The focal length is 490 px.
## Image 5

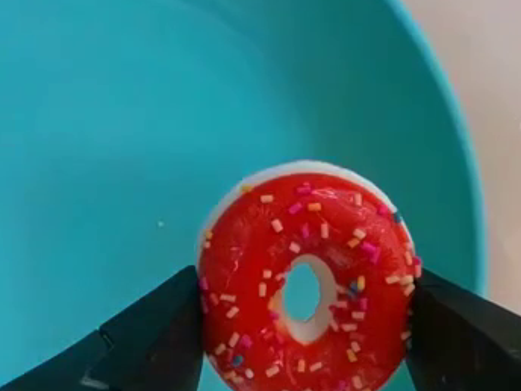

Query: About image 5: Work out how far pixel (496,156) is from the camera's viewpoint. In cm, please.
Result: 13.4 cm
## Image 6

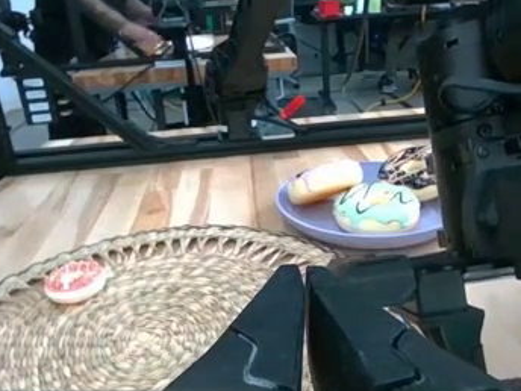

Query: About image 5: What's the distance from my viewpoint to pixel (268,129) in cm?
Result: 12.9 cm
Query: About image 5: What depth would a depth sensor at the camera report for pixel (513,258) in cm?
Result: 13.8 cm
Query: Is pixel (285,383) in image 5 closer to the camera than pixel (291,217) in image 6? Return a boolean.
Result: true
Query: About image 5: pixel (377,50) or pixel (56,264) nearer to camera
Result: pixel (377,50)
